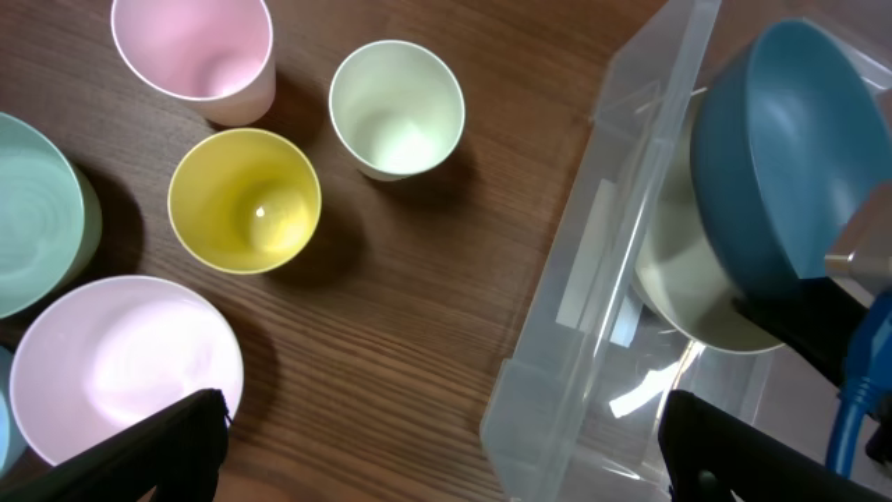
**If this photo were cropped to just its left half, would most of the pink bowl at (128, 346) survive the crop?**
yes

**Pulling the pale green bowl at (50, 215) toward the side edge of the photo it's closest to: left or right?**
left

